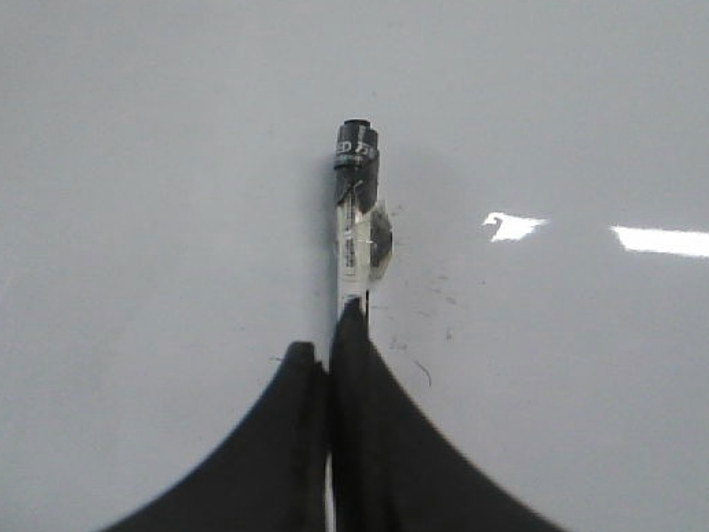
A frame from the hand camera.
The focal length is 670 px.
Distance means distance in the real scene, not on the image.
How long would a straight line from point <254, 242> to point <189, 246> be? 3.5 cm
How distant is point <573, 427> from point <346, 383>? 25.2 cm
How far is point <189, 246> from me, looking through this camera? 34.9 cm
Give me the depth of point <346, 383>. 10.7 cm
